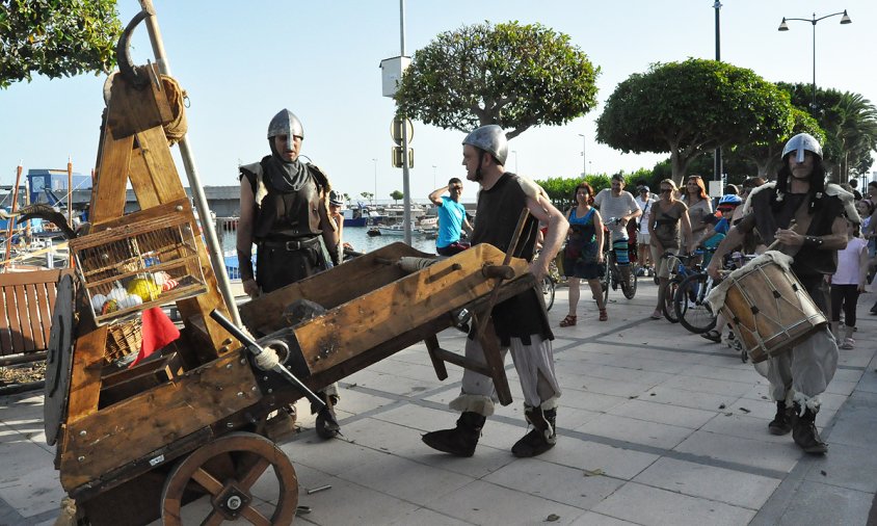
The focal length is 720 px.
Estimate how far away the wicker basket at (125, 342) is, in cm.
396.1
